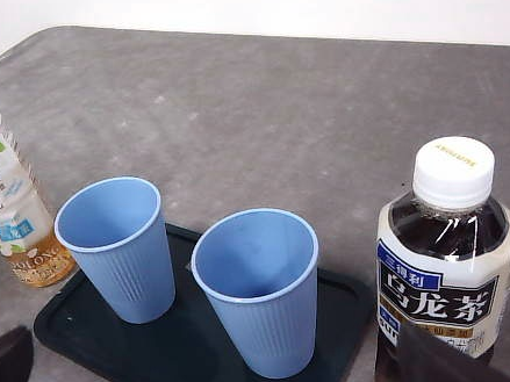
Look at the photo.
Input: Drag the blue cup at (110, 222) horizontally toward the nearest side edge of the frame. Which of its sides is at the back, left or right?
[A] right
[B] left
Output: A
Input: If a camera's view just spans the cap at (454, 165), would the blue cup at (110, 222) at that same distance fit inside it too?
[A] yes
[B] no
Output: B
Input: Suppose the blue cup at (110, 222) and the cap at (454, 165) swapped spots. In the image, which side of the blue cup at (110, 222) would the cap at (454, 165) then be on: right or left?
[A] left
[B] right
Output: A
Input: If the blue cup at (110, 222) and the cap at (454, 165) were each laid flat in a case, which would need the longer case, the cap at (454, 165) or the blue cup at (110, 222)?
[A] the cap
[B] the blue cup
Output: B
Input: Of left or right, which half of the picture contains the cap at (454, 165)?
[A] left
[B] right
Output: B
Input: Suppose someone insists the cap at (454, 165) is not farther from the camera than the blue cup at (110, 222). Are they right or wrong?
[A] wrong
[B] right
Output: B
